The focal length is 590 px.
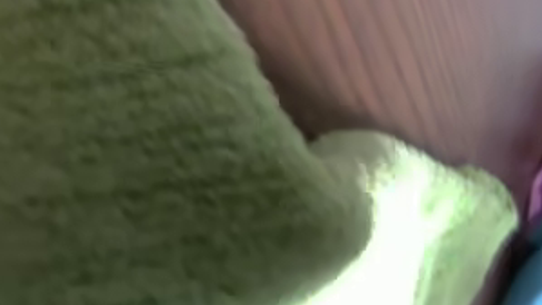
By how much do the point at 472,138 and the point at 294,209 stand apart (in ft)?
0.913

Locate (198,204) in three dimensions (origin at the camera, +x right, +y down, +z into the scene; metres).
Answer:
(-0.011, 0.007, 0.084)

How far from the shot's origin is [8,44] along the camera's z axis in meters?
0.075

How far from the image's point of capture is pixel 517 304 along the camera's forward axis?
52.7 cm

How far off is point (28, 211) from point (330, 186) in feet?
0.149

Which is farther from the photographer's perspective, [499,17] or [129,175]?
[499,17]

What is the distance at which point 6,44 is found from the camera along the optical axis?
7.5 cm

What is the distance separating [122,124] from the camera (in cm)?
7.9

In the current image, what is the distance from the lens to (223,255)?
3.36 inches

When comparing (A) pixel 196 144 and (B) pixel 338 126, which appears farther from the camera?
(B) pixel 338 126

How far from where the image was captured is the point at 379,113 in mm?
224

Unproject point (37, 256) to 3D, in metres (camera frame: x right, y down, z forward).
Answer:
(-0.032, 0.014, 0.076)

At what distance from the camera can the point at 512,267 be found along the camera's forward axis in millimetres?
544

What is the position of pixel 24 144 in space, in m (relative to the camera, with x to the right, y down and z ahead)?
(-0.033, -0.001, 0.076)

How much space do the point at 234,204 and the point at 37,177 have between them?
28 mm

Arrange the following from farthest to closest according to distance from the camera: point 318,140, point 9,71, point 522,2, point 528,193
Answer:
point 528,193 → point 522,2 → point 318,140 → point 9,71

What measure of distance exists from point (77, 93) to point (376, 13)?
0.143m

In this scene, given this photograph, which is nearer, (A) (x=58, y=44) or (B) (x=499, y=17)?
(A) (x=58, y=44)

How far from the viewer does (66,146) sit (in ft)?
0.252

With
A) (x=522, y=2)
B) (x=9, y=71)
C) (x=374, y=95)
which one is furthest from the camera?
(x=522, y=2)

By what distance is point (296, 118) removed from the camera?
171mm

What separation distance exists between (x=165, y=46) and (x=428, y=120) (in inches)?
8.27
